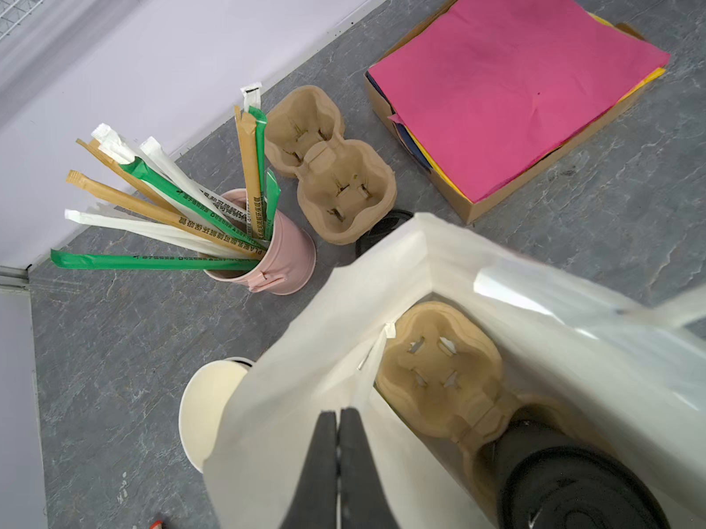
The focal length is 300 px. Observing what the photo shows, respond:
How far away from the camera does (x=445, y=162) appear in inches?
12.68

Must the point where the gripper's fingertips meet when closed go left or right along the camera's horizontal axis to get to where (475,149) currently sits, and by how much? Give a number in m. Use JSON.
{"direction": "right", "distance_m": 0.133}

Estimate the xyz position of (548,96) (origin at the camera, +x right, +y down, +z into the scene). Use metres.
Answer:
(0.193, -0.157, 0.310)

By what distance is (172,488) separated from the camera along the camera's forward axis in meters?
0.383

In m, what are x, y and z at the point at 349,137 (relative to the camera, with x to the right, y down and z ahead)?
(-0.007, -0.168, 0.417)

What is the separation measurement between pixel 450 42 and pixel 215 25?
12.56 inches

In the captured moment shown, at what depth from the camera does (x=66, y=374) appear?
467 mm

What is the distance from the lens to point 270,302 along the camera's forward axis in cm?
39.9

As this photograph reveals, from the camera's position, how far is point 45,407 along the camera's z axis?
46.4 cm

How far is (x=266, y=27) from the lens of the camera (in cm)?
43.3

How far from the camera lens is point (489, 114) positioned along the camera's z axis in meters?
0.323

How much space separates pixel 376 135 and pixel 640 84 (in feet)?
0.845

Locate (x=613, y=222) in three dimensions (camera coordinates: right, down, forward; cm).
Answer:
(26.3, -4.0, 32.2)

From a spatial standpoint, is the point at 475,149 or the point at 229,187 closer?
the point at 475,149

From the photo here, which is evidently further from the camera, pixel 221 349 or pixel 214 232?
pixel 221 349

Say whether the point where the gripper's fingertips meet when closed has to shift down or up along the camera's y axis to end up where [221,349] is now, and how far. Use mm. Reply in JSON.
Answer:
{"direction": "down", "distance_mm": 63}

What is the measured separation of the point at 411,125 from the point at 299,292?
9.18 inches

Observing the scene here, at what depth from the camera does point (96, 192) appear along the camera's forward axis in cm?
23.2

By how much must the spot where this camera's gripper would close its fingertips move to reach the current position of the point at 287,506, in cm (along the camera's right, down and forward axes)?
(-1.9, 4.2, 2.3)

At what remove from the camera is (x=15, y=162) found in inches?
16.26

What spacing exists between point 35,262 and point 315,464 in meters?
0.788

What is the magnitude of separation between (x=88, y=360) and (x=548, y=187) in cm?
70.0

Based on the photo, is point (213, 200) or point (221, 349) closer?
point (213, 200)

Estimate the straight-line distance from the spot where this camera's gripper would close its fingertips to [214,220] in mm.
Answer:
244

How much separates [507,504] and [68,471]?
61.0cm

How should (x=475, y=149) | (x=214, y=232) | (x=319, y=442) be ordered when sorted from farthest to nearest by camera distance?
(x=475, y=149), (x=214, y=232), (x=319, y=442)

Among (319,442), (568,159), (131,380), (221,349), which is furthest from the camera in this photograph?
(131,380)
